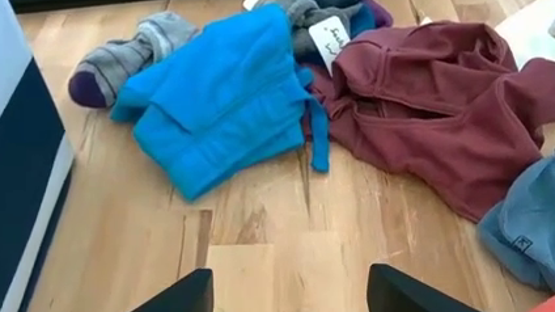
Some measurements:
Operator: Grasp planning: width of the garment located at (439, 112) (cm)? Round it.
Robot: 15 centimetres
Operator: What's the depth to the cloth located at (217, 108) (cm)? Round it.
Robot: 32 centimetres
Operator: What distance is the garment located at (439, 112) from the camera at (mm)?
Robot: 298 millimetres
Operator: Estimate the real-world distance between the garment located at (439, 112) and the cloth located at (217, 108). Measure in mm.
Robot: 159 millimetres
